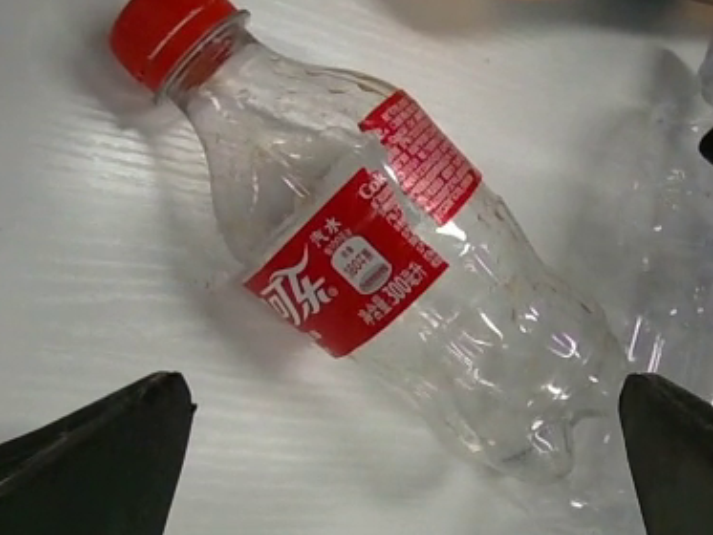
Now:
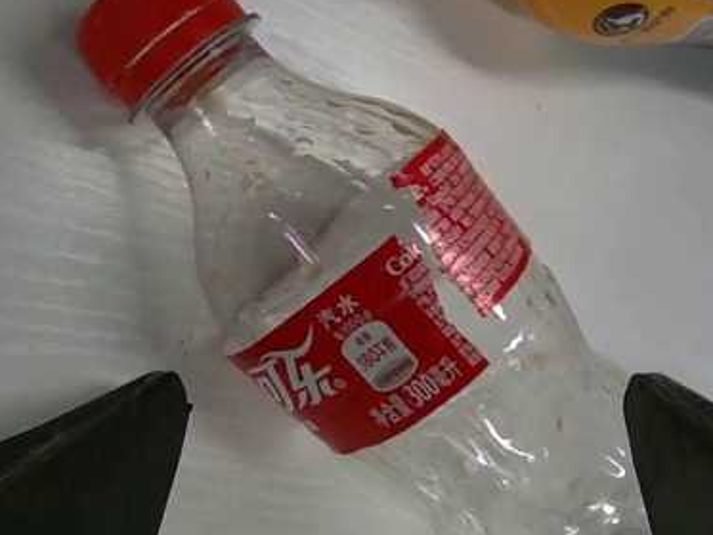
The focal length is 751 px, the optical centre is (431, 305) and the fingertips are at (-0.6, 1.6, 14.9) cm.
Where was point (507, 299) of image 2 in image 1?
[459, 213]
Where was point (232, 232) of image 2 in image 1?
[240, 183]
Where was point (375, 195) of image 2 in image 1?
[347, 139]
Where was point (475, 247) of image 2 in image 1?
[430, 174]
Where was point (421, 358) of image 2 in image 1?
[394, 263]
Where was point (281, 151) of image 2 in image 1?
[272, 114]
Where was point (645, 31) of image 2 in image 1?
out of view
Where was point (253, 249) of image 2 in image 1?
[258, 194]
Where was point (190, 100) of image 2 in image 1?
[200, 83]
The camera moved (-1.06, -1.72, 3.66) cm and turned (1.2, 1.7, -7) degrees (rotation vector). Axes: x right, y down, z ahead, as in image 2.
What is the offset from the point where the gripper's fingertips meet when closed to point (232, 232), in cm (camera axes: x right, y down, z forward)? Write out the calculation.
Same point in image 1: (240, 183)
Lens distortion: small
With the camera's turn undone = (240, 183) rotated by (-1.2, -1.7, 7) degrees = (232, 174)
Shift in y = 174 - 232 = -58 px
Pixels from centre = 174 - 305 = -131 px
Depth = (focal length * move down - pixels from centre * move ahead) / shift = (751 * (-1.72) - (-131) * 3.66) / (-58) = (-1291.72 - (-479.46)) / (-58) = -812.26 / (-58) = 14.0 cm
Right of the camera = (x - centre x) * depth / focal length = (232 - 431) * 14.0 / 751 = -3.7 cm
Down from the camera = (y - centre y) * depth / focal length = (232 - 305) * 14.0 / 751 = -1.4 cm
Offset = (right, down, depth) - fingertips = (-3.7, -1.4, 14.0) - (-0.6, 1.6, 14.9) = (-3.1, -3.0, -0.9) cm
If I closed now, would that point be between the fingertips? no
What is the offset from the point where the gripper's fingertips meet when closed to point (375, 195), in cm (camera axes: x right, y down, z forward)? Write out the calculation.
Same point in image 1: (347, 139)
Lens distortion: small
With the camera's turn undone = (347, 139) rotated by (-1.2, -1.7, 7) degrees = (345, 145)
Shift in y = 145 - 195 = -50 px
Pixels from centre = 145 - 305 = -160 px
Depth = (focal length * move down - pixels from centre * move ahead) / shift = (751 * (-1.72) - (-160) * 3.66) / (-50) = (-1291.72 - (-585.6)) / (-50) = -706.12 / (-50) = 14.1 cm
Right of the camera = (x - centre x) * depth / focal length = (375 - 431) * 14.1 / 751 = -1.1 cm
Down from the camera = (y - centre y) * depth / focal length = (195 - 305) * 14.1 / 751 = -2.1 cm
Offset = (right, down, depth) - fingertips = (-1.1, -2.1, 14.1) - (-0.6, 1.6, 14.9) = (-0.5, -3.7, -0.8) cm
If I closed now, would that point be between the fingertips? no
